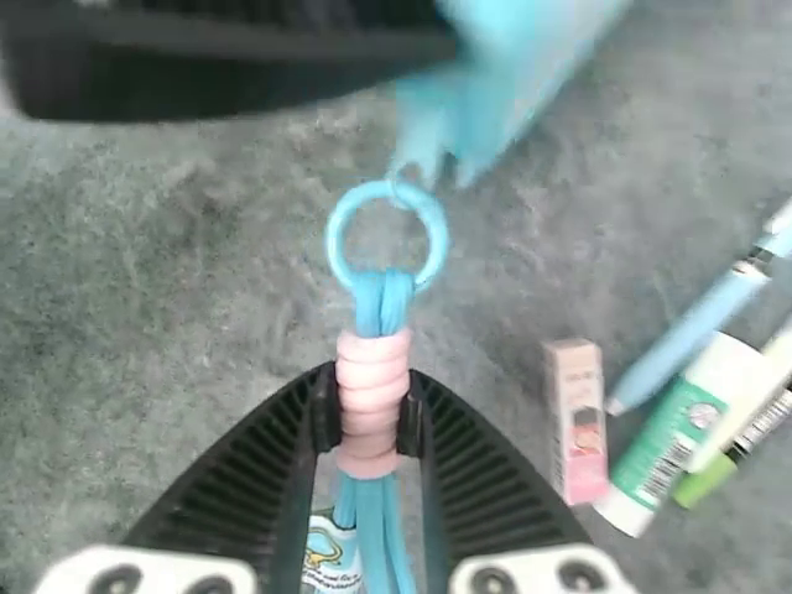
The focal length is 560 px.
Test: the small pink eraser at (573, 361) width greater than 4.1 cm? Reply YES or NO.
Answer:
NO.
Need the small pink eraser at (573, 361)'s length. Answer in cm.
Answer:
Around 6.0 cm.
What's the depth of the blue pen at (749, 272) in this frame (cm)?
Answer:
Around 21.8 cm.
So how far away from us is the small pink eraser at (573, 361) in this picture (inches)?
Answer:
Around 7.9 in.
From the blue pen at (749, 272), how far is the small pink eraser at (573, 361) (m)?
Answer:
Around 0.082 m.
